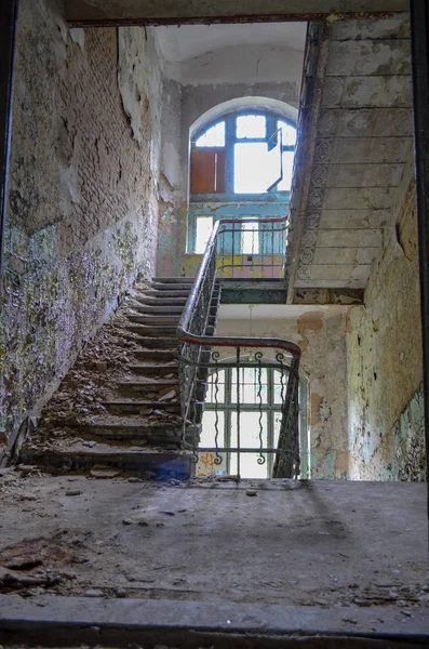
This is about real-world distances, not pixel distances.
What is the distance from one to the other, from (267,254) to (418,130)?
8791 mm

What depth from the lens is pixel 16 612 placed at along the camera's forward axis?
1.49m

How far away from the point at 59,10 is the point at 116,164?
238 centimetres

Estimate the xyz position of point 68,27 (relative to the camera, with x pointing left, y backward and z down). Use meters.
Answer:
(1.41, -5.11, -2.88)

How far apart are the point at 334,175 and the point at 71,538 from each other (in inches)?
189

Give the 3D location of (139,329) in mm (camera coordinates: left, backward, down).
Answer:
(928, -6559, 61)

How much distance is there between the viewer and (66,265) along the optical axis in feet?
17.0

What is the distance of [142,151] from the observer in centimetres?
888

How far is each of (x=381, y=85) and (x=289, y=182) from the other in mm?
6601

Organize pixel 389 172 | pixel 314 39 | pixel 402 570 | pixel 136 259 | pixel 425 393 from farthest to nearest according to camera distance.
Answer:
pixel 136 259, pixel 389 172, pixel 314 39, pixel 402 570, pixel 425 393

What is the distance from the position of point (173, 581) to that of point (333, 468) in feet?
27.5

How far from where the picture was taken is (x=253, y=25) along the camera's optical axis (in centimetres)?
1134

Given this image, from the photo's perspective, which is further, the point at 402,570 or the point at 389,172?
the point at 389,172

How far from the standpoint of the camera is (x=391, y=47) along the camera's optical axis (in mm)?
4812

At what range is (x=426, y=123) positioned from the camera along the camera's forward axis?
1.49m

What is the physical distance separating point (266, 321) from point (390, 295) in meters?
4.42

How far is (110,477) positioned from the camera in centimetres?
375

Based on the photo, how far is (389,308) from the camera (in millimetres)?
6332

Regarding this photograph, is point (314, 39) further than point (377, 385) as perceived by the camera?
No

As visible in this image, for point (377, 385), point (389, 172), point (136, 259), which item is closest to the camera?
point (389, 172)

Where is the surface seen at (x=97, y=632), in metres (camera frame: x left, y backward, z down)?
(0.31, -1.42, 0.83)

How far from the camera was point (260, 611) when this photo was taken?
1.52 metres

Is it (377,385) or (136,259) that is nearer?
(377,385)
